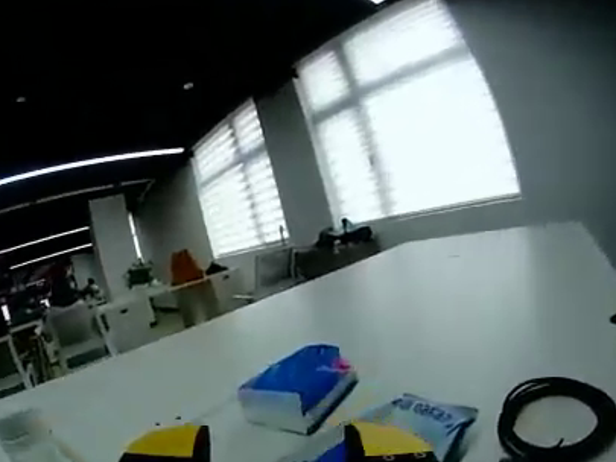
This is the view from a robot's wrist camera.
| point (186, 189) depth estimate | 181.7 inches |
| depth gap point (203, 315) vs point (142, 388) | 99.8 inches |
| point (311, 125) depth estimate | 116.4 inches |
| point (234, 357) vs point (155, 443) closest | point (155, 443) |
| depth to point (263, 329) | 32.6 inches |
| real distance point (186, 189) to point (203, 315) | 90.2 inches |
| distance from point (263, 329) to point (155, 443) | 30.9 inches |
